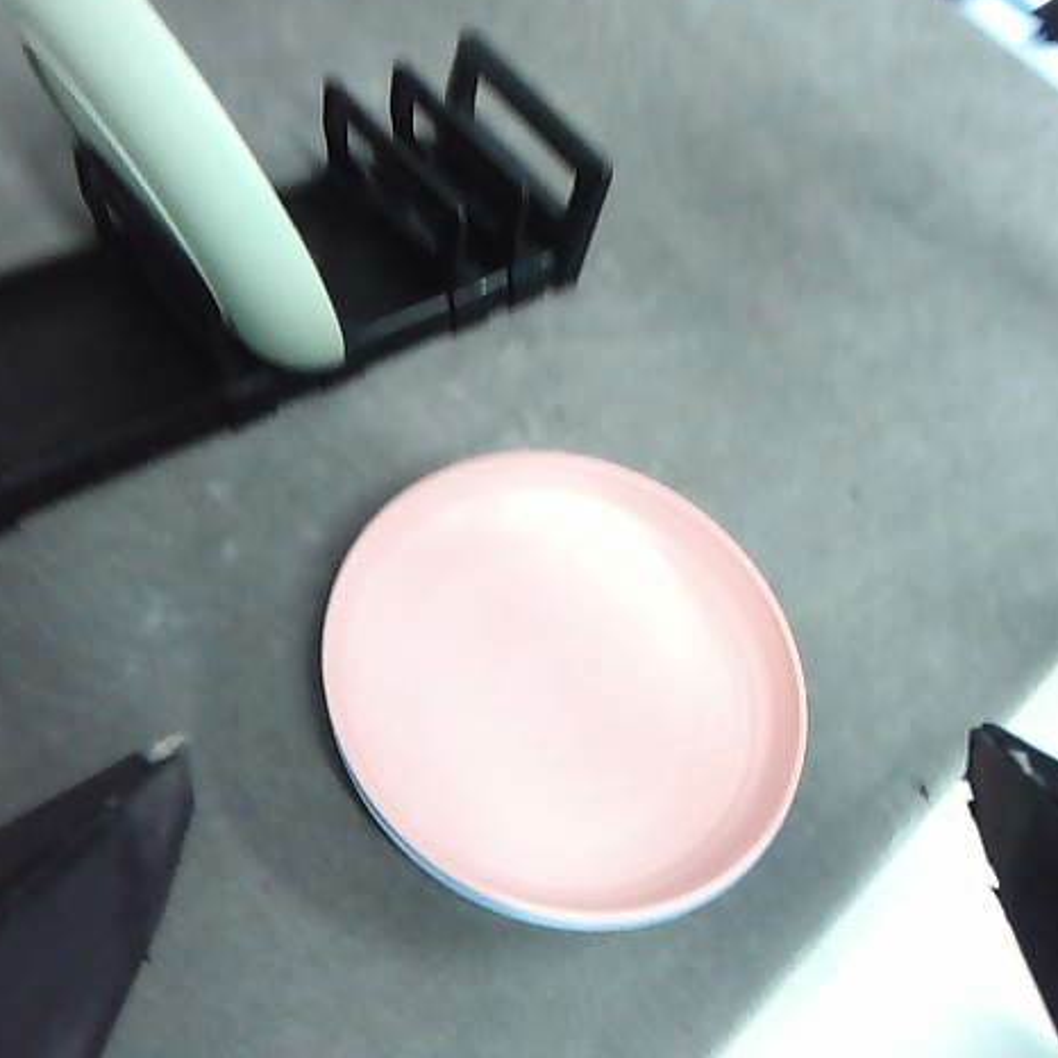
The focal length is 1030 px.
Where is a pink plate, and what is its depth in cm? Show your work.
Location: (561, 673)
Edge pixels: (325, 690), (804, 690)
Apparent span = 804 - 325 = 479 px
Physical span ≈ 20.0 cm
Distance from the camera = focal length * physical span / apparent span = 1030 * 20.0 / 479 = 43.0 cm
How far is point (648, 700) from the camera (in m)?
0.443
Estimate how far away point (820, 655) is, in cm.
49.4
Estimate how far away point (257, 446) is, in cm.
47.6
